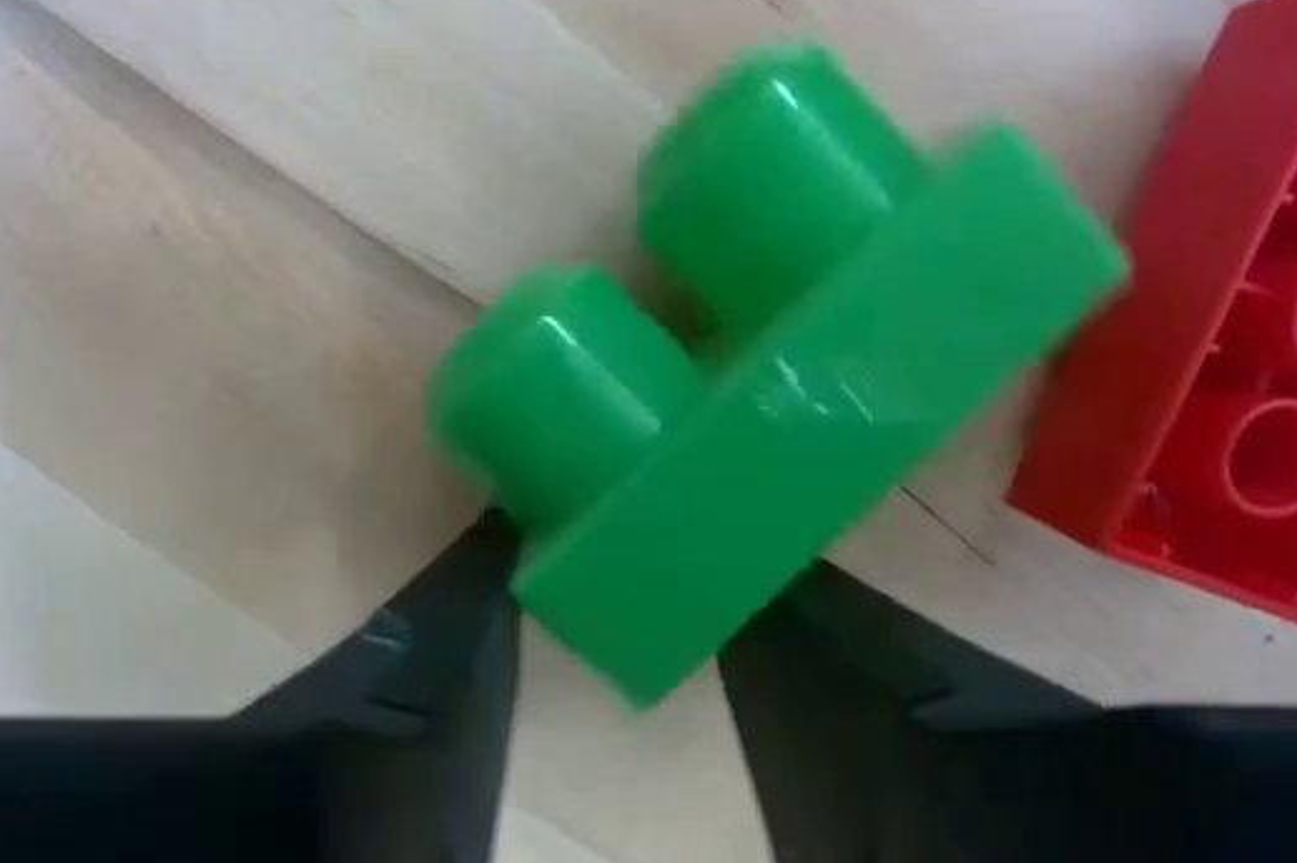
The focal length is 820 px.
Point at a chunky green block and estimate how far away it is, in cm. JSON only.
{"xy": [894, 269], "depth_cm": 7.2}
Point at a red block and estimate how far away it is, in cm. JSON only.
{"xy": [1190, 467], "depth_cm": 8.6}
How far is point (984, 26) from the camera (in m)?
0.098
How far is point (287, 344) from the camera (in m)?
0.105
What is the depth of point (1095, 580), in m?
0.110
